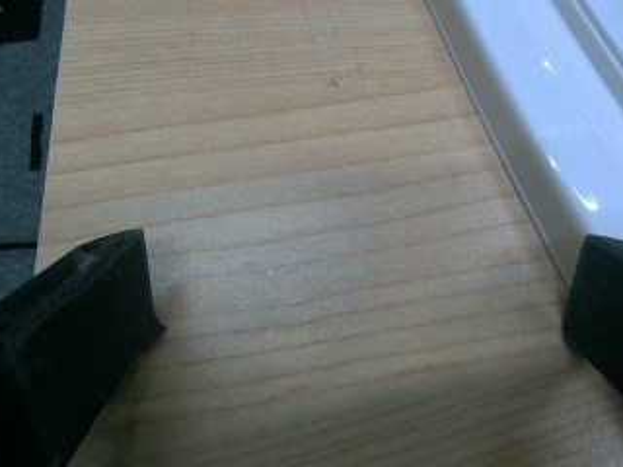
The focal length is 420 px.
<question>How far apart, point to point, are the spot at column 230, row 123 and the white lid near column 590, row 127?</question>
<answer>around 101 millimeters</answer>
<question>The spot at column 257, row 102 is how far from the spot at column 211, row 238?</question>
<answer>around 46 millimeters</answer>
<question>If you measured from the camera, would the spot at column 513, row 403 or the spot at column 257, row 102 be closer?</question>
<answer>the spot at column 513, row 403</answer>
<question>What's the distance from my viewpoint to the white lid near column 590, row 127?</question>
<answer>around 113 millimeters</answer>
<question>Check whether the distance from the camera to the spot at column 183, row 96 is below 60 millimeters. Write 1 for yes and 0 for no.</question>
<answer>0</answer>
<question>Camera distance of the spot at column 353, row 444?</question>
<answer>around 90 millimeters</answer>
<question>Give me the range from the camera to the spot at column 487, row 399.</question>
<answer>around 93 millimeters</answer>
